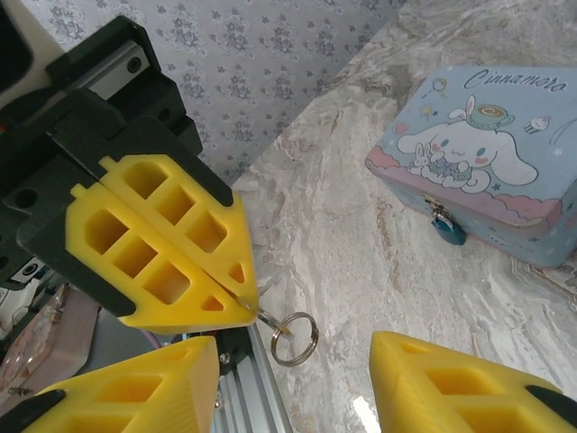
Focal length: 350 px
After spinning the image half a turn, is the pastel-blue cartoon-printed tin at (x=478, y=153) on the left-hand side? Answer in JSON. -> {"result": "yes"}
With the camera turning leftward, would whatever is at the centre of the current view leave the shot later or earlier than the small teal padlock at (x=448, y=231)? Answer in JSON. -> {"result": "later"}
